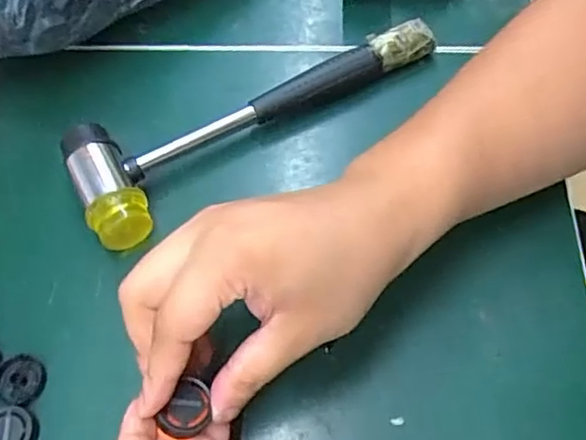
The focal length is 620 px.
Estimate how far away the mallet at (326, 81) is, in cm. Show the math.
Edges: (65, 165), (434, 48)
True size ~ 25.3 cm
Size in the image = sqrt((434 - 65)**2 + (165 - 48)**2) = 387 px
Distance = focal length * true size / size in the image = 620 * 25.3 / 387 = 40.5 cm
